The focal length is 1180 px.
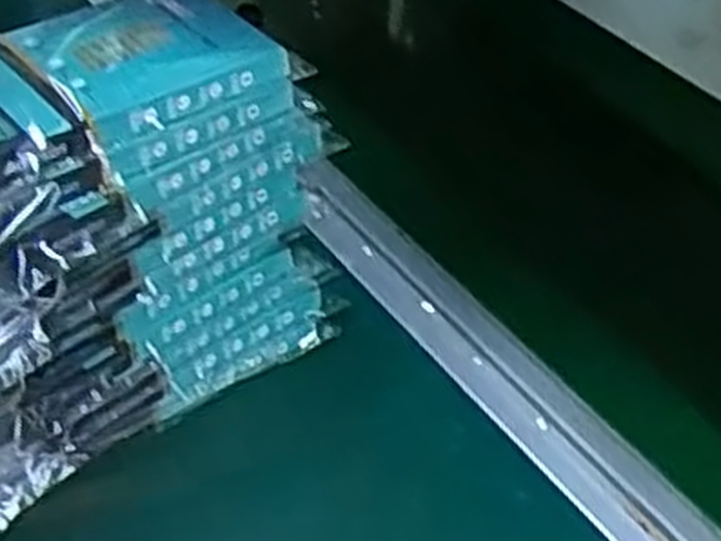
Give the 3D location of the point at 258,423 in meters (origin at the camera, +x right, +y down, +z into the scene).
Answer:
(-0.045, 0.067, 0.518)

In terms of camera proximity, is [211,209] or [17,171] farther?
[211,209]

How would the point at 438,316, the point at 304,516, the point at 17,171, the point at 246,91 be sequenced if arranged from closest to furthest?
the point at 17,171 → the point at 246,91 → the point at 304,516 → the point at 438,316

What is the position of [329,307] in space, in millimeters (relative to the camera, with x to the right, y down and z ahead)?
(-14, 17, 542)

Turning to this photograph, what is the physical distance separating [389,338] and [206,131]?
142 mm

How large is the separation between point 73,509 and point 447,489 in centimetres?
15.8

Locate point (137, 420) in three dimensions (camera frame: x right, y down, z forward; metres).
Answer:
(-0.092, 0.061, 0.485)

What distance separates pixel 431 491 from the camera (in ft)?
1.66

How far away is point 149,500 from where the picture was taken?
505 mm

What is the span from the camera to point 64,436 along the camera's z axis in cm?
45.5

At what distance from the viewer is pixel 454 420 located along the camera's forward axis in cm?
51.6

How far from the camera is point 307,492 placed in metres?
0.51

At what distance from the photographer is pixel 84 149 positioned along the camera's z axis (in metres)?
0.42

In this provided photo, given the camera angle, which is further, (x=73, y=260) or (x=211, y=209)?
(x=211, y=209)

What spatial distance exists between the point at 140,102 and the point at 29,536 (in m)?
0.19

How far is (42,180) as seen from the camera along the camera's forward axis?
0.41 m

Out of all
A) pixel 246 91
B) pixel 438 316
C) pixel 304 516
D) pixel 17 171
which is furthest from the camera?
pixel 438 316

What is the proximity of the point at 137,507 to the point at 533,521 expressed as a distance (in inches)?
6.55

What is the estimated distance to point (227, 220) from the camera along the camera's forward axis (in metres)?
0.48

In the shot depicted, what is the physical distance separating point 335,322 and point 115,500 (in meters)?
0.12

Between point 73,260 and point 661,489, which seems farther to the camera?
point 661,489

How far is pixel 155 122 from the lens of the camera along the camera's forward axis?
0.43 meters

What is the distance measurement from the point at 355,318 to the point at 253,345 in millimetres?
50
